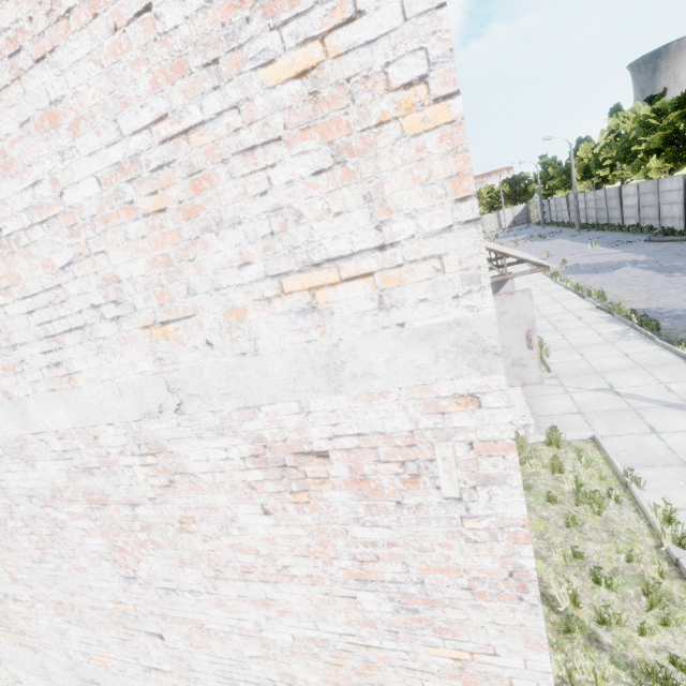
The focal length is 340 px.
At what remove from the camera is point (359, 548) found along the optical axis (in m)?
2.23

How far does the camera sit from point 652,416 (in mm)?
7402

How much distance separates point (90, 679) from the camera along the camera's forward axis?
4.27m

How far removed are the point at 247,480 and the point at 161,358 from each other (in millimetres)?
981

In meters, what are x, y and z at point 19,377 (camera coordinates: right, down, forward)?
(-2.49, 0.27, 2.64)

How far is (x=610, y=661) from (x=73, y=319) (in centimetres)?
631

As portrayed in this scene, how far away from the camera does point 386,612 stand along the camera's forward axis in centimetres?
236

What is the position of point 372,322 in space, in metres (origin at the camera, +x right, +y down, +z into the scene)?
(0.15, -0.10, 1.69)

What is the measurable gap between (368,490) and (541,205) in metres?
64.2

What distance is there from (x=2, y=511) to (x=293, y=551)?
325 cm

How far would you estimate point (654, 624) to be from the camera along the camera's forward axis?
4086 mm

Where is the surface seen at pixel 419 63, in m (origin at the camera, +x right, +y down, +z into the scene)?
(0.29, -1.06, 1.30)

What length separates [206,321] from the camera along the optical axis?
1974 millimetres

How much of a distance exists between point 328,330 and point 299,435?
2.32 ft

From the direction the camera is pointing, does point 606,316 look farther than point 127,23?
Yes

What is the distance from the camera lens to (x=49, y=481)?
119 inches

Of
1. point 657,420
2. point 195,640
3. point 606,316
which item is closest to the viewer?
point 195,640

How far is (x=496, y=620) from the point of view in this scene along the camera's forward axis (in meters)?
2.11

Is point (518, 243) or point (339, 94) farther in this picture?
point (518, 243)

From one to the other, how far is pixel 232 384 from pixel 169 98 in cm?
148

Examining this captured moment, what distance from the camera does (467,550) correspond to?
1.99 m

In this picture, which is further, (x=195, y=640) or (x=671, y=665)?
(x=671, y=665)

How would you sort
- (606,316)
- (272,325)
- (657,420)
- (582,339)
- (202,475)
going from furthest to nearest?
(606,316)
(582,339)
(657,420)
(202,475)
(272,325)
